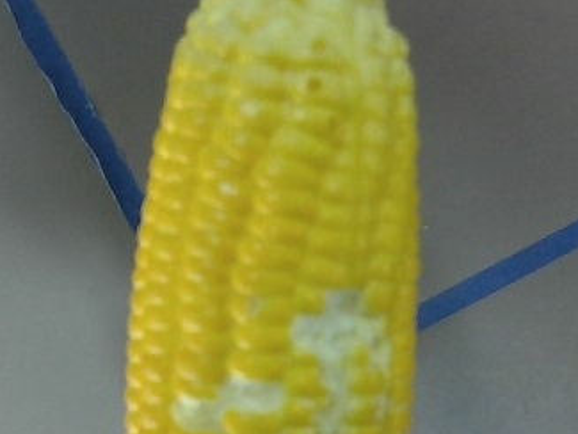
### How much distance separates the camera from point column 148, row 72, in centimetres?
29.2 cm

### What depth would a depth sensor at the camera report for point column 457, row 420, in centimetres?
32.7 cm

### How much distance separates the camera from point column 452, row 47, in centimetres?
30.6 cm

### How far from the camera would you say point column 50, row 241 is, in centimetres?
29.5 cm

